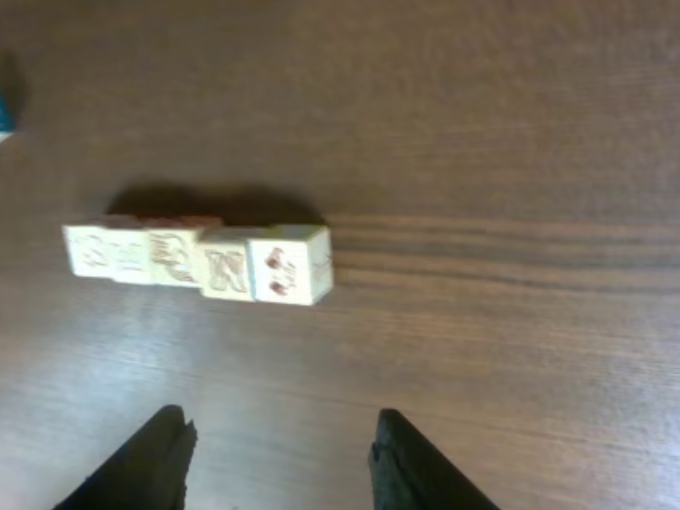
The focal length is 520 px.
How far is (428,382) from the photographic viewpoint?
0.26 meters

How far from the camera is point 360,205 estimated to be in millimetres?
245

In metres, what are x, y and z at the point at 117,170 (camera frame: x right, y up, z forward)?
(-0.131, 0.050, 0.291)

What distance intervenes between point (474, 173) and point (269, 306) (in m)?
0.13

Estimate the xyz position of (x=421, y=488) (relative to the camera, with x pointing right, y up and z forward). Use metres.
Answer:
(0.010, -0.030, 0.068)

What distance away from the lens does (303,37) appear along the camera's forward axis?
231mm

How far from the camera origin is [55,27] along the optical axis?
0.28 meters

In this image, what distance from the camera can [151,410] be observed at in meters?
0.34

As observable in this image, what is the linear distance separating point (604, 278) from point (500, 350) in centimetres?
5.3

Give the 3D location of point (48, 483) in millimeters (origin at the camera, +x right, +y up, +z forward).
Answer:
(-246, -195, 415)

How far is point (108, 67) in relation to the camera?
0.27 m

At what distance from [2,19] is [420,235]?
0.28 metres

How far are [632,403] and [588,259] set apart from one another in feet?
0.21

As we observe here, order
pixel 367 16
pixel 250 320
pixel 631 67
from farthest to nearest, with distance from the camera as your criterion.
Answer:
pixel 250 320, pixel 367 16, pixel 631 67

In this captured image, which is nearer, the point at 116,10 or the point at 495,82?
the point at 495,82

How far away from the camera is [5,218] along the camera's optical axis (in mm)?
340

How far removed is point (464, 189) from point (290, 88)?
0.300 ft

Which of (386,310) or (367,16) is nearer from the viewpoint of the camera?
(367,16)

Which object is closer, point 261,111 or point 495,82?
point 495,82

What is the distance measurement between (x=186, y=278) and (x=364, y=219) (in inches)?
3.69

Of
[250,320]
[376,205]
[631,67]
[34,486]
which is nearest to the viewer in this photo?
[631,67]

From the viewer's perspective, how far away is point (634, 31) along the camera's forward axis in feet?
0.63

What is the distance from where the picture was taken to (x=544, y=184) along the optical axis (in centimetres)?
21.6
